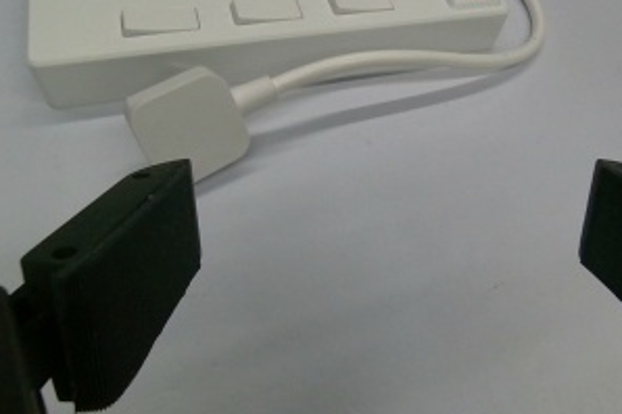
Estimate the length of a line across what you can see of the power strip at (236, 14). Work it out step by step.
Actual size ≈ 20.7 cm
Endpoints: (29, 18), (505, 9)
Size in pixels = √((505 - 29)² + (18 - 9)²) = 476 px
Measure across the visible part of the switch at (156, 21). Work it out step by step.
Actual size ≈ 2.8 cm
Endpoints: (122, 21), (197, 21)
Size in pixels = 197 - 122 = 75 px
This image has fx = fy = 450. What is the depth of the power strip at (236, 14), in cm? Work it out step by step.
Distance = focal length × actual size / size in pixels = 450 × 20.7 / 476 = 19.6 cm
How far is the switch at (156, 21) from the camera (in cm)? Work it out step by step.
Distance = focal length × actual size / size in pixels = 450 × 2.8 / 75 = 16.8 cm
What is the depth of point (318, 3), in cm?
20.3
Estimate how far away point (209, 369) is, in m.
0.142
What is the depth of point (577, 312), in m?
0.171
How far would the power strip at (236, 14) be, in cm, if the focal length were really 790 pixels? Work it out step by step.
Distance = focal length × actual size / size in pixels = 790 × 20.7 / 476 = 34.4 cm
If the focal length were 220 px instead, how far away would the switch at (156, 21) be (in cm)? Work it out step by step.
Distance = focal length × actual size / size in pixels = 220 × 2.8 / 75 = 8.2 cm
